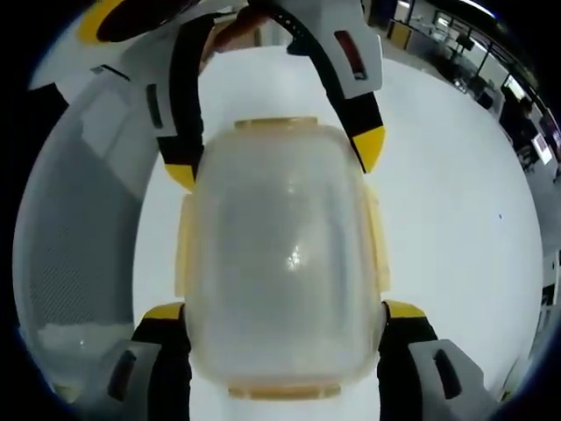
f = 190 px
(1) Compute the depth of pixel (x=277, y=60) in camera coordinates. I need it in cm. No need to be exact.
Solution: 30 cm
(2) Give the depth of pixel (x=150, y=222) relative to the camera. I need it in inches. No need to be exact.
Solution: 7 in
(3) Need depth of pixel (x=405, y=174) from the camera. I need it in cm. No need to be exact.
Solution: 19 cm
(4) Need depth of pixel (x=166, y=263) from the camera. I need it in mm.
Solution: 165 mm
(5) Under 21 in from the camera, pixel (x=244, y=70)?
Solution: yes
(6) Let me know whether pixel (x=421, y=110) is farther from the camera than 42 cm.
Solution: no
